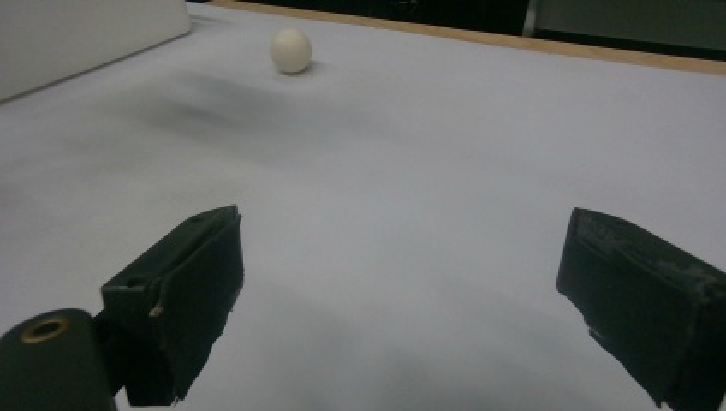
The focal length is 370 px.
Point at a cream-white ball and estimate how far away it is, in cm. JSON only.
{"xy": [291, 47], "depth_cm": 34.0}
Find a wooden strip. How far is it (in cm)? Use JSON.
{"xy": [612, 55], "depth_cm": 36.8}
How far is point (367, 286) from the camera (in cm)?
17.6
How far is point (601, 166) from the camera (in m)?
0.233
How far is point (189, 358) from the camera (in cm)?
6.7
